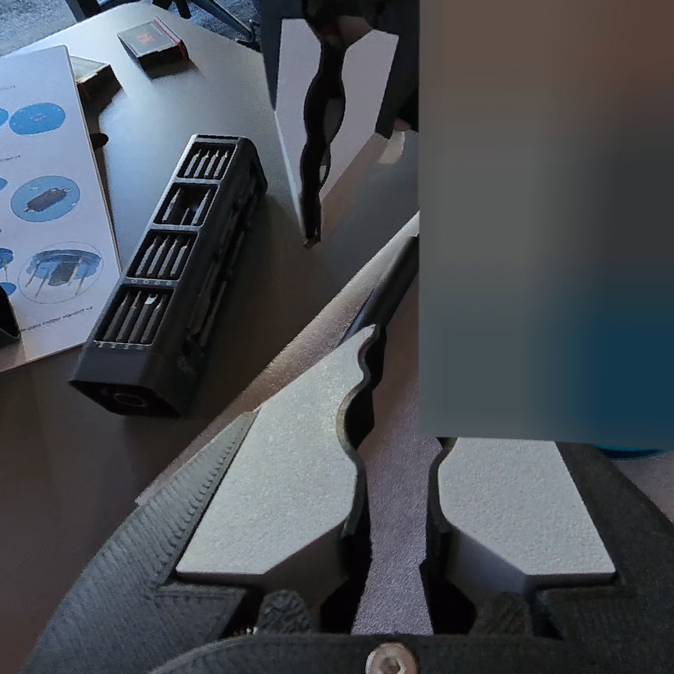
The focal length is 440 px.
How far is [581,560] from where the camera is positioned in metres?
0.058

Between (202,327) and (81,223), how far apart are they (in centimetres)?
13.4

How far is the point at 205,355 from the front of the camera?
24.7cm

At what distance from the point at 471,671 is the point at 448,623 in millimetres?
137

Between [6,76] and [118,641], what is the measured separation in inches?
18.07

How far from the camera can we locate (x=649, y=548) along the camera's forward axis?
0.190 feet

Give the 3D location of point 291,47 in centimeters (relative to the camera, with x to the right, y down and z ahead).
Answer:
(-1.9, -14.1, 23.2)

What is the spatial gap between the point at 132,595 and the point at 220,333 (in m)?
0.195

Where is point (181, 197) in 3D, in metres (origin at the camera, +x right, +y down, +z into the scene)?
(-0.081, -0.075, 0.263)

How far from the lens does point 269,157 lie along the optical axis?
0.334 m

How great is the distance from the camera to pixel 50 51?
0.403 m

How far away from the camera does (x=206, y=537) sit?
0.234 ft

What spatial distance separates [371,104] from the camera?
21.7 centimetres

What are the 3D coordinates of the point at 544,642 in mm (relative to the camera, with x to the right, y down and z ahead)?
(25, 37, 47)

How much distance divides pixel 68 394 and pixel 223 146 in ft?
0.534

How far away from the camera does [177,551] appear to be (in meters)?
0.070

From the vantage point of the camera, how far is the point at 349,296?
0.824ft
